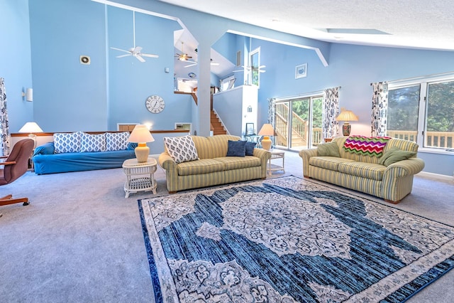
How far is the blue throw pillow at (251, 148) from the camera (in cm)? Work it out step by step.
Edge pixels: (250, 141), (250, 156)
Real size ≈ 28.6 cm
Apparent size = 156 − 141 = 15 px
Focal length ≈ 240 px
Depth = focal length × real size ÷ apparent size = 240 × 28.6 ÷ 15 = 457.6 cm
